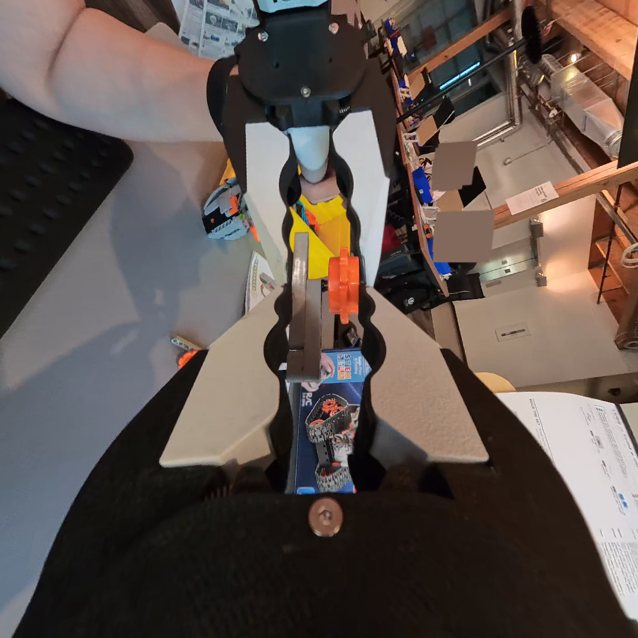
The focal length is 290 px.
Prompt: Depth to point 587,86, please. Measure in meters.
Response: approximately 3.608 m

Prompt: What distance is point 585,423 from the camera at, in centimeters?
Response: approximately 47.5 cm

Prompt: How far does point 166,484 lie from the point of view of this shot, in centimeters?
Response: approximately 6.1 cm

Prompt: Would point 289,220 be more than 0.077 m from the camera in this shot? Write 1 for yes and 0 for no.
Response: 1

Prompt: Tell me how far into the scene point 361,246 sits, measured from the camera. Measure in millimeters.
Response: approximately 156 mm

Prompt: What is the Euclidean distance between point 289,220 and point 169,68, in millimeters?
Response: approximately 229 mm

